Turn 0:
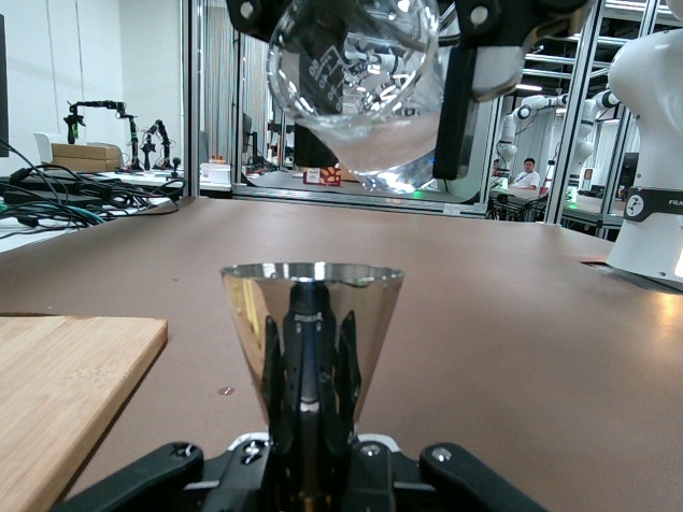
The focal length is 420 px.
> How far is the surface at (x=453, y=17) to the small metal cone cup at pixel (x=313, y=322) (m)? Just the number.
0.179
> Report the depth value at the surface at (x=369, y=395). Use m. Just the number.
0.284
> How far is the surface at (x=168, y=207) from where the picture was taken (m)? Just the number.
1.054
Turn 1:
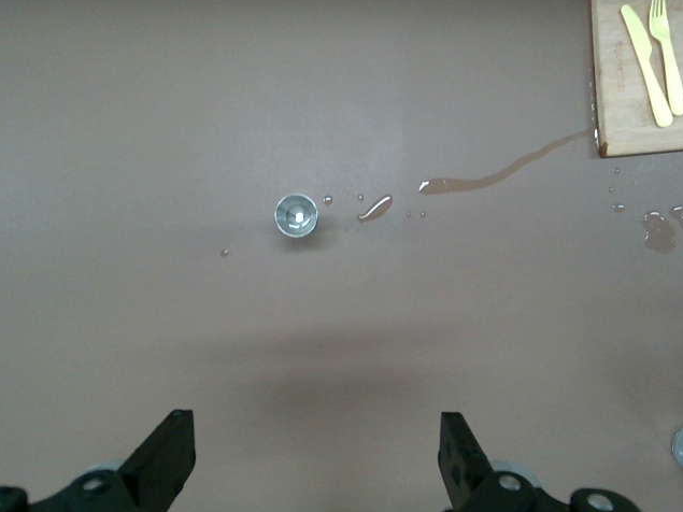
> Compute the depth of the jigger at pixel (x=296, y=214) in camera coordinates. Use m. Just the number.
0.574
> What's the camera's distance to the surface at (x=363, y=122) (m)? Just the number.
0.570
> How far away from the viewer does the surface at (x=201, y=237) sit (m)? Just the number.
0.574
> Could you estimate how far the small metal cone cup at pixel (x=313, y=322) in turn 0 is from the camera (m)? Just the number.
0.098
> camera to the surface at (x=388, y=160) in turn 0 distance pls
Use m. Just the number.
0.221
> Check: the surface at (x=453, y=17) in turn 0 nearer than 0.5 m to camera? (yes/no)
Yes
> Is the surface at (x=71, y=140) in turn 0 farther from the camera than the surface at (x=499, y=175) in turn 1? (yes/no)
Yes
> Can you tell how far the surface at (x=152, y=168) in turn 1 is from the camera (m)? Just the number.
0.566
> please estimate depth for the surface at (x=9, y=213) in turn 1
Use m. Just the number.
0.563
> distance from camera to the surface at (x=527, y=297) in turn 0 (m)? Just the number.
0.542
